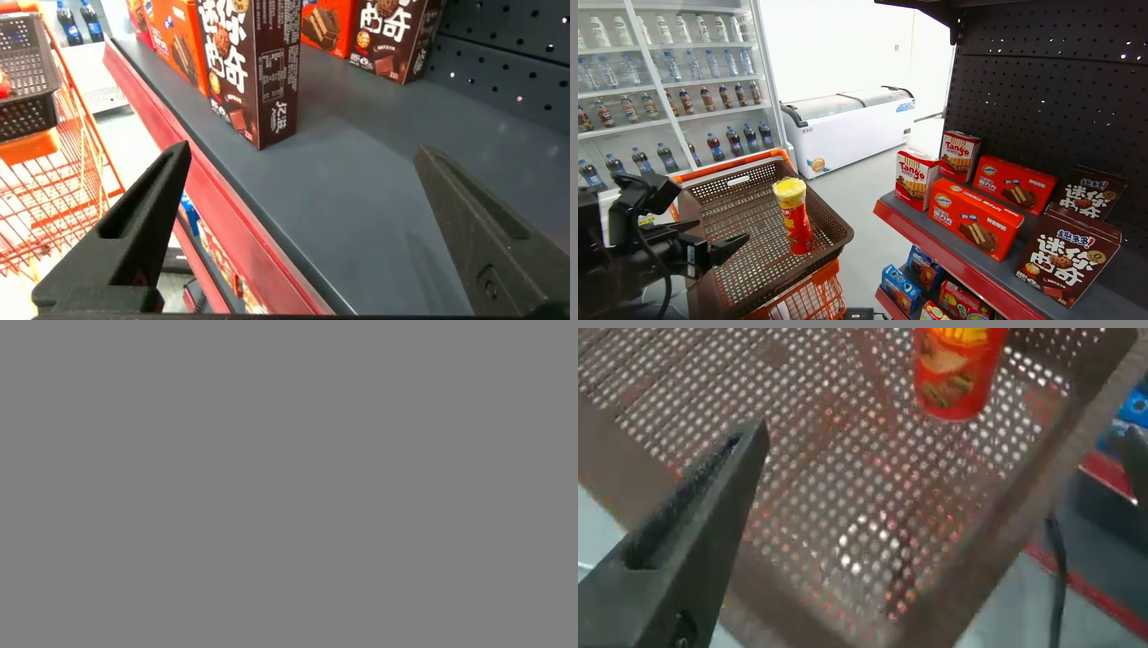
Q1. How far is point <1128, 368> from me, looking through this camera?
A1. 311mm.

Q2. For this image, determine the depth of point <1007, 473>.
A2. 372mm.

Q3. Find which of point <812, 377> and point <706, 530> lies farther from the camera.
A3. Point <812, 377>.

